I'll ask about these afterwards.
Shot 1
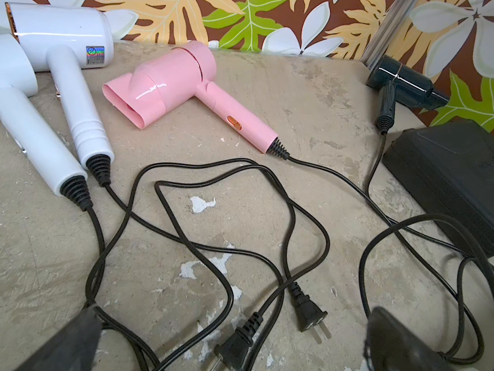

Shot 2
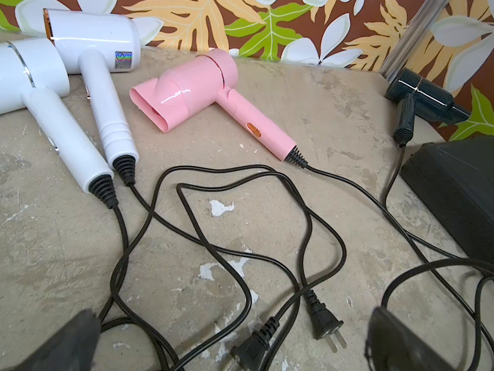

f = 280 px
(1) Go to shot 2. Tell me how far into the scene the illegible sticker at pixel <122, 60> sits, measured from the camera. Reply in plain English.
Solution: 38.5 cm or so.
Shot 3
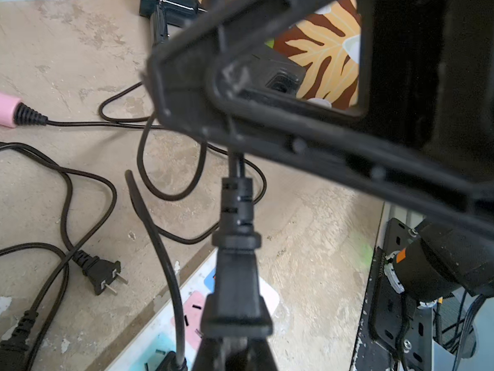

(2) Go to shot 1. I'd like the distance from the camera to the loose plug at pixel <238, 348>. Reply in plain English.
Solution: 23.4 cm or so.
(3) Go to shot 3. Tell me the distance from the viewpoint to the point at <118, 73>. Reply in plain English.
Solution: 44.2 cm, roughly.
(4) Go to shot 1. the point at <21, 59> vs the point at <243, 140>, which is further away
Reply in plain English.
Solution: I'd go with the point at <243, 140>.
